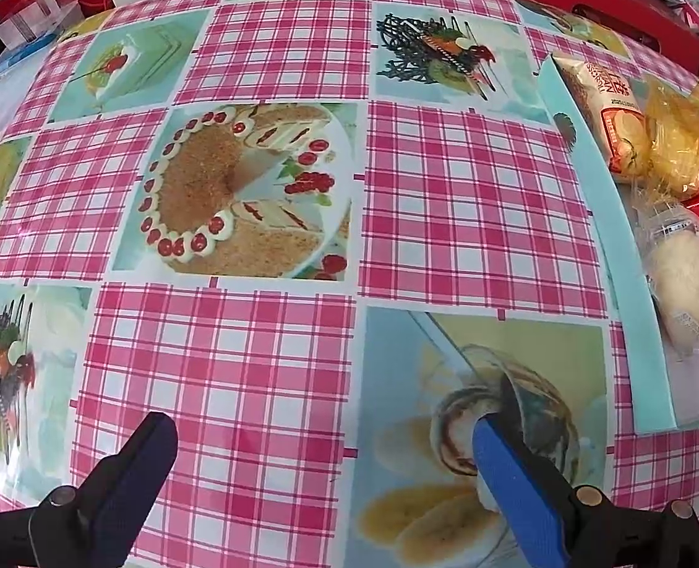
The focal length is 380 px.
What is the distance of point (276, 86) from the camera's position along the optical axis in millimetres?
210

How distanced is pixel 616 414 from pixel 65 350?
0.264 meters

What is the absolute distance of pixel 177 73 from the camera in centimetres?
22.0

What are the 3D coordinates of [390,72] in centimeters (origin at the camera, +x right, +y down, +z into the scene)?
(2.8, -13.6, 21.7)

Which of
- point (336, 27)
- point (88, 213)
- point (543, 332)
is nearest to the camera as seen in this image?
point (543, 332)

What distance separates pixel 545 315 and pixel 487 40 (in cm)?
21.2

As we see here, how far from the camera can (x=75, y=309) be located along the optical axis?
0.505ft

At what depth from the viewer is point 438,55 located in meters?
0.224

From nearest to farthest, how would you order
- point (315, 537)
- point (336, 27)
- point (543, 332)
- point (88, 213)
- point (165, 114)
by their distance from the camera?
point (315, 537), point (543, 332), point (88, 213), point (165, 114), point (336, 27)

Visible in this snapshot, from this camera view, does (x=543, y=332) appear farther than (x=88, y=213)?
No

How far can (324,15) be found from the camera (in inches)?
9.22

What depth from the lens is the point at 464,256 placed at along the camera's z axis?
0.540ft

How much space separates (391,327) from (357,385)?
0.027 metres

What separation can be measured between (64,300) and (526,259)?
230 mm

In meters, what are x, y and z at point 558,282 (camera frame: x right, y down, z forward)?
(0.099, -0.002, 0.160)

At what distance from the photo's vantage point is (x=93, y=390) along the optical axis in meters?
0.139

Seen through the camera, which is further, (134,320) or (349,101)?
(349,101)

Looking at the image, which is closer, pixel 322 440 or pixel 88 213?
pixel 322 440

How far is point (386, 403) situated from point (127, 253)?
0.140m

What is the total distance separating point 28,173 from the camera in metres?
0.193

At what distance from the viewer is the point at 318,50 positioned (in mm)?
224

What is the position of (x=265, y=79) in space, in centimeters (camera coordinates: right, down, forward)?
(-5.1, -13.1, 21.3)

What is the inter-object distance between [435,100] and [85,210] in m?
0.215
